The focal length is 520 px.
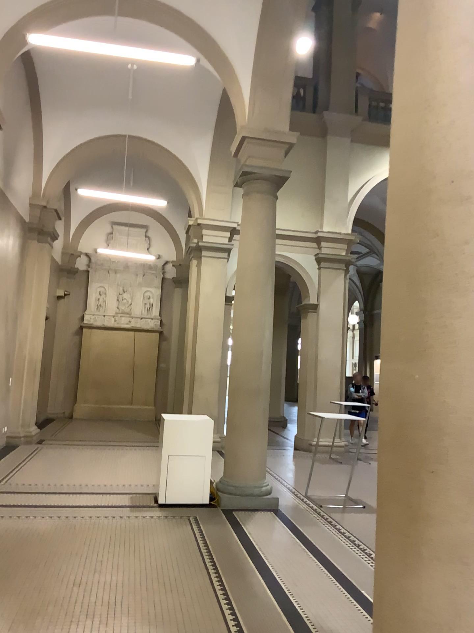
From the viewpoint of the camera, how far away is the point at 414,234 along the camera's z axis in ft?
8.32

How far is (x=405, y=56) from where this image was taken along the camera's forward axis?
8.85 ft

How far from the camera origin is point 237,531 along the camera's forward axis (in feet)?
16.3

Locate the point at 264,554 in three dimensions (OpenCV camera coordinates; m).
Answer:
(0.24, 2.09, 4.50)

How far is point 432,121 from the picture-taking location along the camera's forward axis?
2.56m

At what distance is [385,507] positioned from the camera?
8.02ft

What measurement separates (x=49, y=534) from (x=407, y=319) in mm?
3728

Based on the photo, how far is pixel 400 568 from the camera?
236 cm

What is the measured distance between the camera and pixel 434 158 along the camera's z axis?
8.28 feet

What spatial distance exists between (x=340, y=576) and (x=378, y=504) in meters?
2.04

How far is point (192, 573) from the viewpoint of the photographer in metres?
4.08

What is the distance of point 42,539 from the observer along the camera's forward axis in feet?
14.6

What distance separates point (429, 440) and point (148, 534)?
328 centimetres

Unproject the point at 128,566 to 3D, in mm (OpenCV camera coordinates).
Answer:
(-848, 2016, 4129)

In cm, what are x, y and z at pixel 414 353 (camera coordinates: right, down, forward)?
(84, 21, 247)
